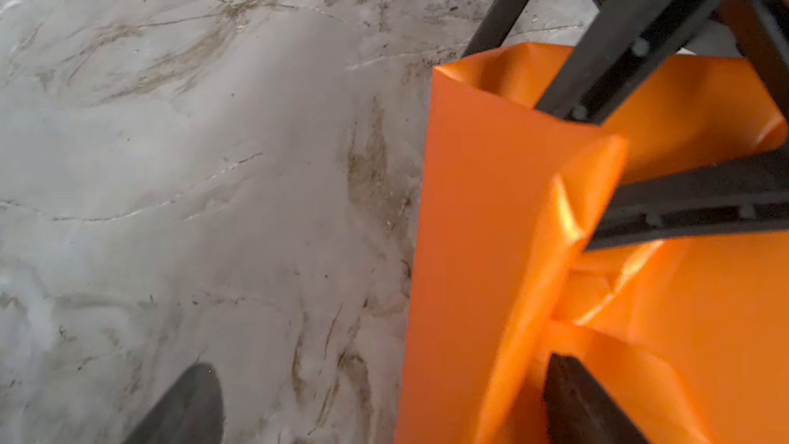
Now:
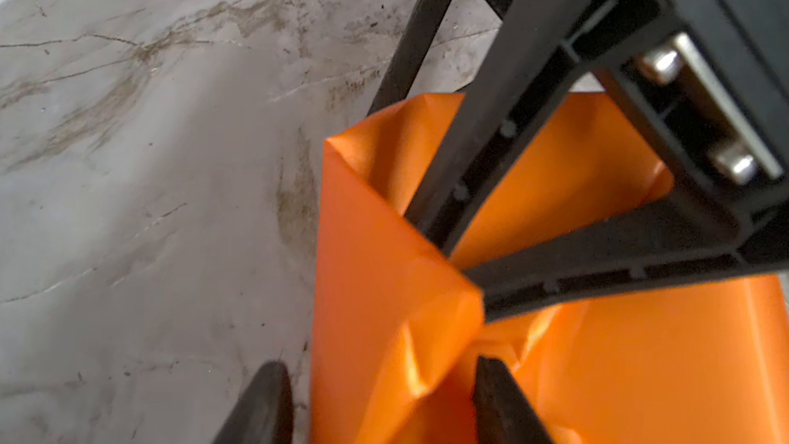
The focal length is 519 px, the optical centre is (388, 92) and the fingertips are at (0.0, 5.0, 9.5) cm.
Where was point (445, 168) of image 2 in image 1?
[571, 83]
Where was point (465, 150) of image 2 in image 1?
[593, 67]
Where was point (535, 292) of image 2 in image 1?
[637, 224]
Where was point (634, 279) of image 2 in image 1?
[742, 218]
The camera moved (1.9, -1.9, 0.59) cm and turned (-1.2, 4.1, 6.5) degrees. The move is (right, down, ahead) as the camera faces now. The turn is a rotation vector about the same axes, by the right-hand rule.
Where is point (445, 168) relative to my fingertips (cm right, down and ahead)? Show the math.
Match in image 1: (571, 83)
Lens distortion: small
Without the rotation = (571, 83) rotated by (1.2, -4.1, -6.5) degrees = (528, 54)
Disparity in y = 54 - 168 = -114 px
Pixels from centre = 54 - 92 = -38 px
Depth = (focal length × move down - pixels from centre × move ahead) / disparity = (519 × (-1.9) - (-38) × 0.59) / (-114) = (-986.1 - (-22.42)) / (-114) = -963.68 / (-114) = 8.5 cm
Right of the camera = (x - centre x) × depth / focal length = (445 - 388) × 8.5 / 519 = 0.9 cm
Down from the camera = (y - centre y) × depth / focal length = (168 - 92) × 8.5 / 519 = 1.2 cm
Offset = (right, down, depth) - fingertips = (0.9, 1.2, 8.5) - (0.0, 5.0, 9.5) = (0.9, -3.8, -1.0) cm
Would closing now pinch that exact spot? no
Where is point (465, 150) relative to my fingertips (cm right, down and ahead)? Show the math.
Match in image 1: (593, 67)
Lens distortion: small
Without the rotation = (593, 67) rotated by (1.2, -4.1, -6.5) degrees = (547, 36)
Disparity in y = 36 - 150 = -114 px
Pixels from centre = 36 - 92 = -56 px
Depth = (focal length × move down - pixels from centre × move ahead) / disparity = (519 × (-1.9) - (-56) × 0.59) / (-114) = (-986.1 - (-33.04)) / (-114) = -953.06 / (-114) = 8.4 cm
Right of the camera = (x - centre x) × depth / focal length = (465 - 388) × 8.4 / 519 = 1.2 cm
Down from the camera = (y - centre y) × depth / focal length = (150 - 92) × 8.4 / 519 = 0.9 cm
Offset = (right, down, depth) - fingertips = (1.2, 0.9, 8.4) - (0.0, 5.0, 9.5) = (1.2, -4.1, -1.1) cm
Would closing now pinch that exact spot? no
